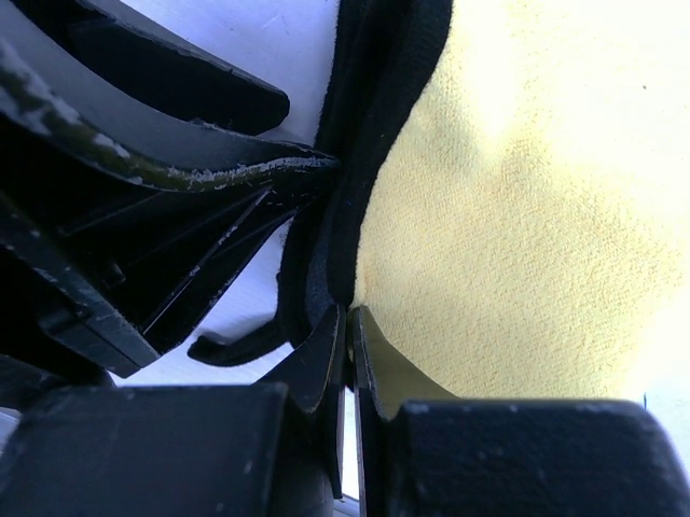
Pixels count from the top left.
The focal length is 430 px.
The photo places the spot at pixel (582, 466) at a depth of 3.0 centimeters.
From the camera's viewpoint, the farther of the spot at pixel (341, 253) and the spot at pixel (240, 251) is the spot at pixel (341, 253).
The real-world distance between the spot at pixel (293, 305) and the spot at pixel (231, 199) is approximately 8.2 centimeters.
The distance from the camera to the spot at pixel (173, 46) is 10.0 centimeters.
